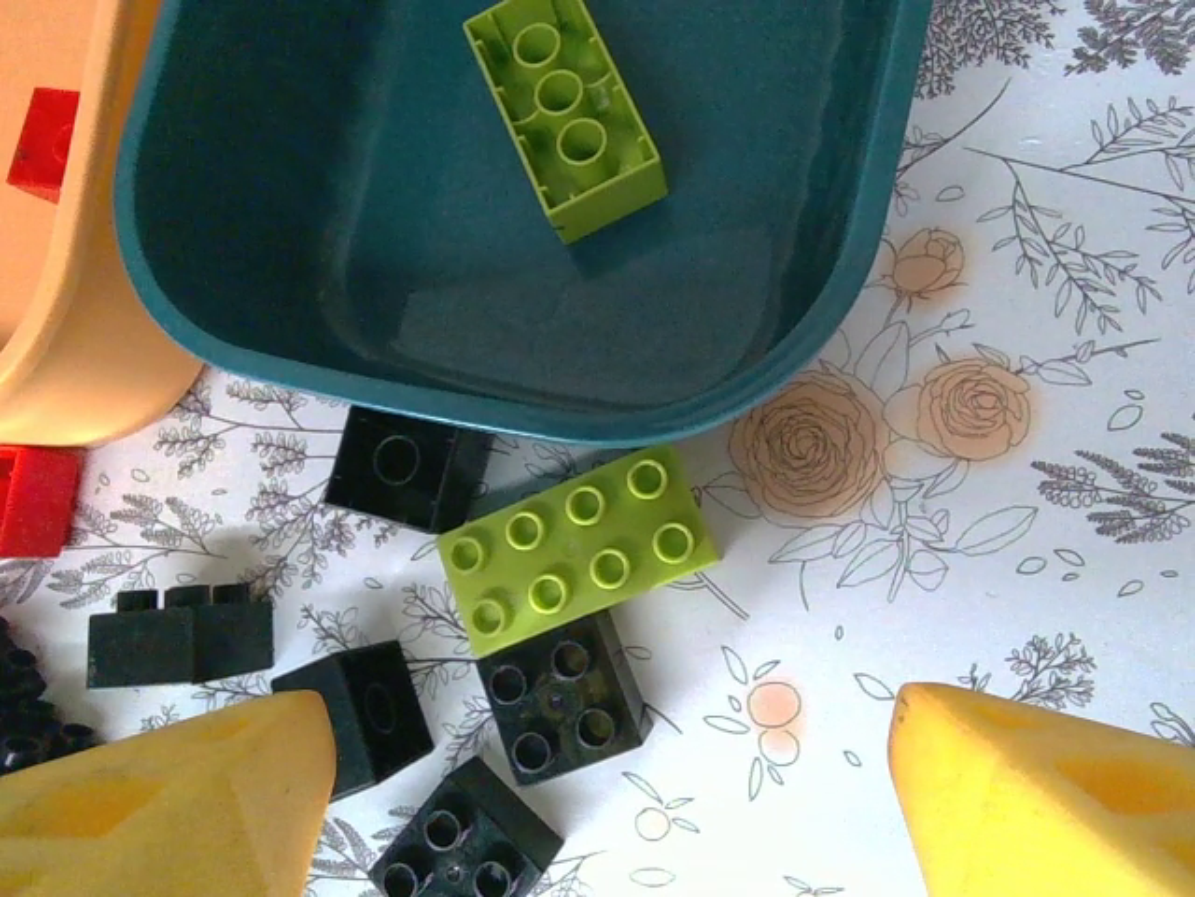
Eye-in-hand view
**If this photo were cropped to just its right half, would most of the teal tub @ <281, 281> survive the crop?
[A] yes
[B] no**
[B]

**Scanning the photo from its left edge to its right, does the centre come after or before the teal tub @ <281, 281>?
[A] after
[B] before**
[A]

